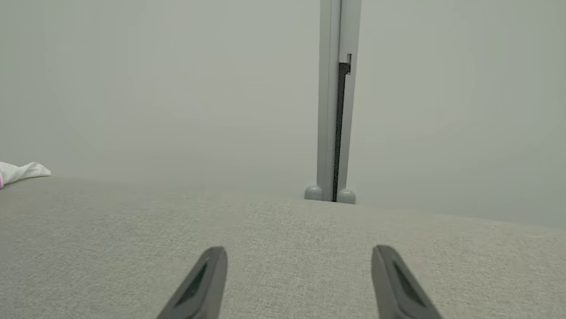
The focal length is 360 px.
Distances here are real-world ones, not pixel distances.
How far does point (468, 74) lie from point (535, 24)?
116mm

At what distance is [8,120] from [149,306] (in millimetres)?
914

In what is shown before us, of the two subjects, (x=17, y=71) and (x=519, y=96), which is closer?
(x=519, y=96)

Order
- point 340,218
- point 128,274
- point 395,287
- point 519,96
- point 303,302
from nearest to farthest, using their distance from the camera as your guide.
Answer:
point 395,287 < point 303,302 < point 128,274 < point 340,218 < point 519,96

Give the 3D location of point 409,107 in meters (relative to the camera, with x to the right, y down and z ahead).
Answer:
(0.228, -0.092, 0.660)

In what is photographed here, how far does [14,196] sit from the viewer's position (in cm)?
45.1

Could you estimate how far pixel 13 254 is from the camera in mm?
316

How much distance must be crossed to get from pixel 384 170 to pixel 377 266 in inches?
25.54

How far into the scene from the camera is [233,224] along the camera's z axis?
0.364 metres

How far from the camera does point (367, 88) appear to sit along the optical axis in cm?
66.8

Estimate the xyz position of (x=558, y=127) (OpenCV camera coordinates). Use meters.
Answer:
(0.472, -0.054, 0.608)

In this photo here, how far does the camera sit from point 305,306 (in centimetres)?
25.0

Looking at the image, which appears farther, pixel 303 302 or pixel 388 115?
pixel 388 115

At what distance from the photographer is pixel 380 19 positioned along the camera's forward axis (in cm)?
62.0

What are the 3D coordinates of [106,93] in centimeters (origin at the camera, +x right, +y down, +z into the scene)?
(-38.6, -14.2, 81.2)

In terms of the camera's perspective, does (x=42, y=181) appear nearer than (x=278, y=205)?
No

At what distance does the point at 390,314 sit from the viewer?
0.080 meters

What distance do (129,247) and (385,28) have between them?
525mm

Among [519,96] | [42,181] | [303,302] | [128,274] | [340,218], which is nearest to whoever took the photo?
[303,302]

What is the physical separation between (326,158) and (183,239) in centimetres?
45.4

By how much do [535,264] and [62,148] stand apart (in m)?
0.985

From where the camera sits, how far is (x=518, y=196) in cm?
66.8

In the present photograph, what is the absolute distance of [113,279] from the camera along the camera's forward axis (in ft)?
0.918
